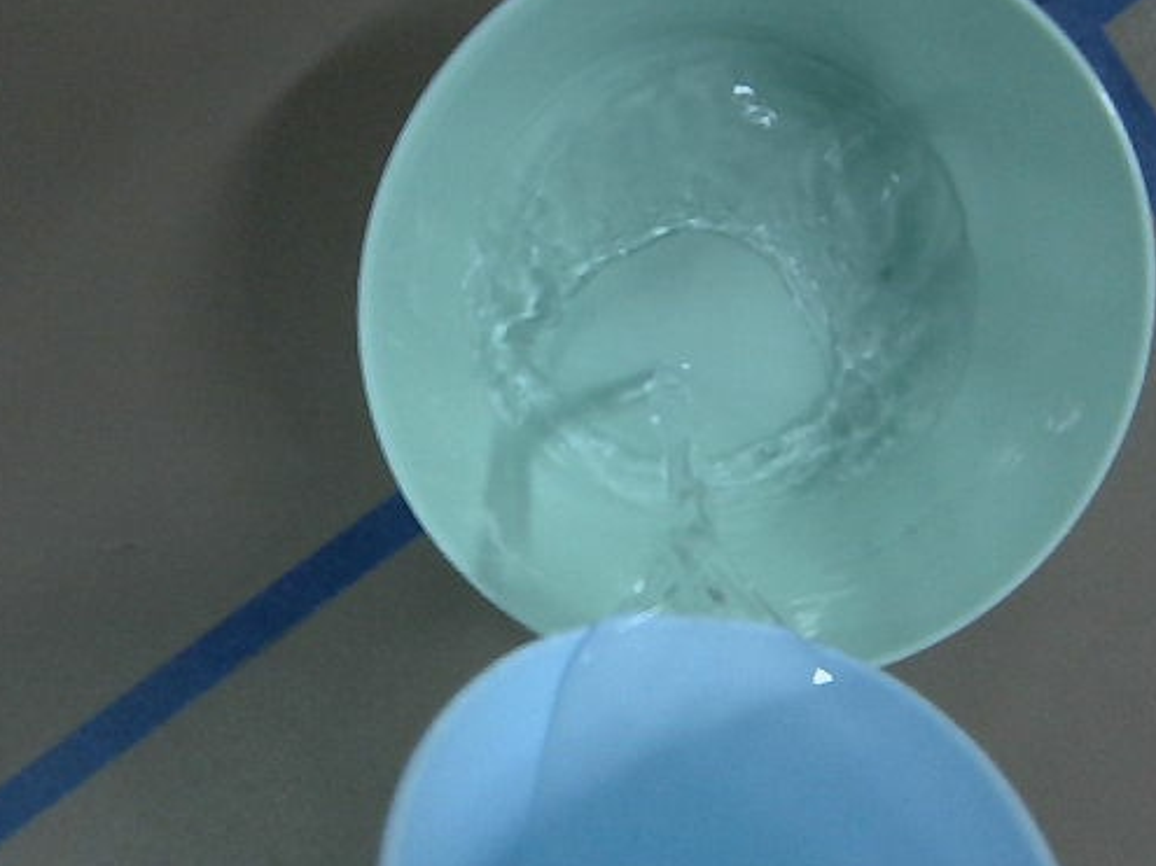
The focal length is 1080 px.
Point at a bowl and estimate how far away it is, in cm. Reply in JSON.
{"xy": [755, 281], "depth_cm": 19.8}
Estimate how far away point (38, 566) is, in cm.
21.3
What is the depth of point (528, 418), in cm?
20.1
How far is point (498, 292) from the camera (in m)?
0.196
